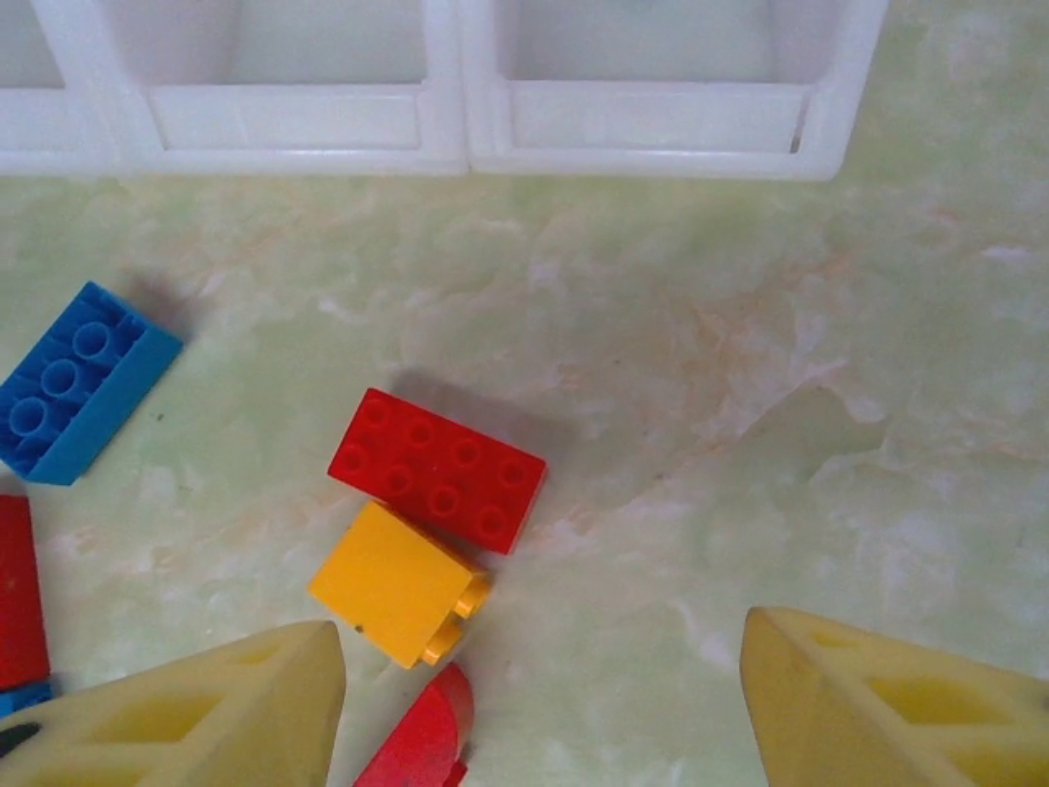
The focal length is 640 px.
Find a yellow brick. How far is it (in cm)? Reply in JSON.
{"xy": [397, 582], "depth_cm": 18.2}
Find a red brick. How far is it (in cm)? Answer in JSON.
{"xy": [436, 468], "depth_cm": 20.0}
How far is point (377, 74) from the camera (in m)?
0.26
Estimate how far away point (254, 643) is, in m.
0.08
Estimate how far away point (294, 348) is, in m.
0.23
